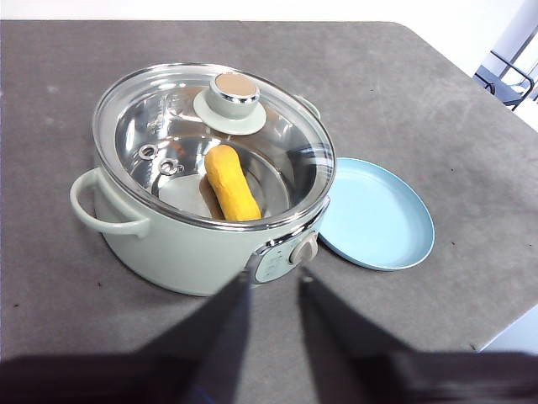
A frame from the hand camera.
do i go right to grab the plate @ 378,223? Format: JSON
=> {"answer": true}
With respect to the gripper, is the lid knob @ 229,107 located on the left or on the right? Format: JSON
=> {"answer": "left"}
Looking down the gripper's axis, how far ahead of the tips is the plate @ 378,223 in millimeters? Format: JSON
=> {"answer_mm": 390}
